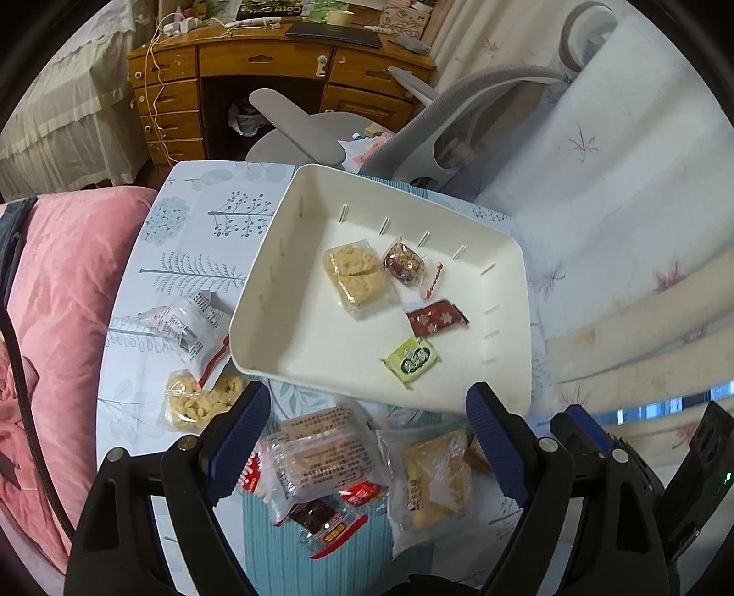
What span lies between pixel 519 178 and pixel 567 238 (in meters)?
0.14

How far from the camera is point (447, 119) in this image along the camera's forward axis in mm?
336

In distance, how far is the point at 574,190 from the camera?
0.36m

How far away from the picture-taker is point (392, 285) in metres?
0.38

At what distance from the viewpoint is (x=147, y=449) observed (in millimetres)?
222

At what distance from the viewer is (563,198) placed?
38.7 centimetres

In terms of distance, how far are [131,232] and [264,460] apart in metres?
0.55

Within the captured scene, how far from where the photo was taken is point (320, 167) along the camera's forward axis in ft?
1.00

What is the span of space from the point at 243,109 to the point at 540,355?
61.37 inches

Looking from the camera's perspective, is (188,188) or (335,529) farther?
(188,188)

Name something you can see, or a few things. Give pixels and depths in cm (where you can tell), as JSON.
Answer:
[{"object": "clear wafer pack", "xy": [321, 459]}, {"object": "crumpled white wrapper", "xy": [182, 324], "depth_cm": 23.0}, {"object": "puffed snack bag", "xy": [196, 404], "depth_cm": 23.6}, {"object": "dark red packet", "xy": [436, 317], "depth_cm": 35.4}, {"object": "white tray", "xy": [293, 321], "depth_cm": 32.3}, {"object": "pale rice cake pack", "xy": [356, 276], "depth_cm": 33.5}]

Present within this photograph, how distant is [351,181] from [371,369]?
228 mm

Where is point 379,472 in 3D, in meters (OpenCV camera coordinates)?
(0.013, 0.156, 0.242)

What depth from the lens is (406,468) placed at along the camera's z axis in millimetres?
262

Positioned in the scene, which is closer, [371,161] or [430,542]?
[430,542]

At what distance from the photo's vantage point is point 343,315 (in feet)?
1.12

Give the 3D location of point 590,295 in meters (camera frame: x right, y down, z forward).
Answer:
(0.341, -0.023, 0.329)

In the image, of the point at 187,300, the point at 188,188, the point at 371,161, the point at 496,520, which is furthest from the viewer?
the point at 371,161
